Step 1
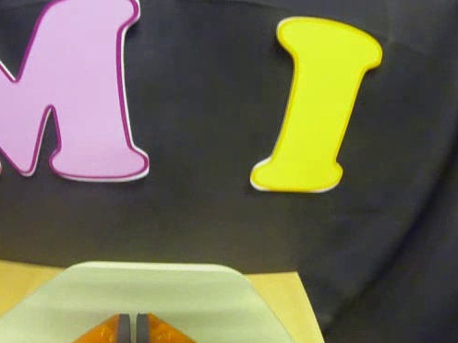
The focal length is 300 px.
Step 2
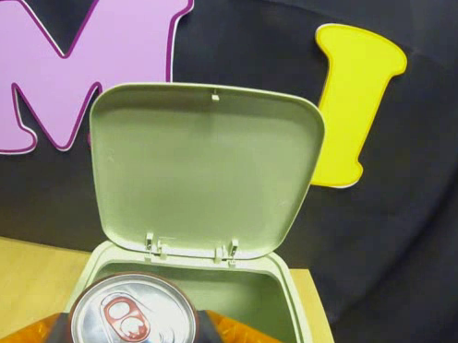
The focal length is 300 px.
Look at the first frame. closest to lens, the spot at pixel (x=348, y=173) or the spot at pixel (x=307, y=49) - the spot at pixel (x=307, y=49)
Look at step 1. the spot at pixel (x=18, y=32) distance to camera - 26.0 centimetres
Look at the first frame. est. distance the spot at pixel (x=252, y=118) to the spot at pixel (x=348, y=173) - 19.3 centimetres
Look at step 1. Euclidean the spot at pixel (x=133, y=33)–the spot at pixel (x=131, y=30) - 0.6 centimetres
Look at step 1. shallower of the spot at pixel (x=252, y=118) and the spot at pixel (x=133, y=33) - the spot at pixel (x=133, y=33)
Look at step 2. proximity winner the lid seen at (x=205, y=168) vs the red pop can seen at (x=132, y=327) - the red pop can
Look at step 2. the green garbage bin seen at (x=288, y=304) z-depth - 24.0 centimetres
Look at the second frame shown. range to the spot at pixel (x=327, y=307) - 68.6 centimetres
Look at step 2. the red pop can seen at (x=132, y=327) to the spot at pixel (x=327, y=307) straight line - 72.9 centimetres
